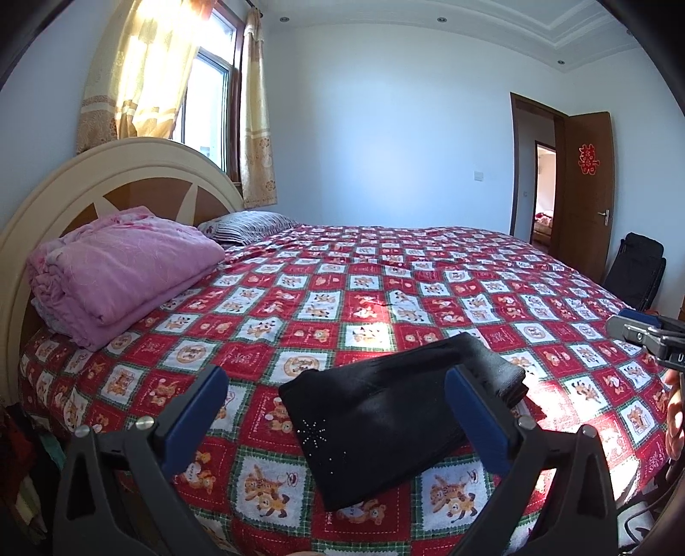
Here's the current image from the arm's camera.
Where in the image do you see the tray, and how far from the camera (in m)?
Not in the image.
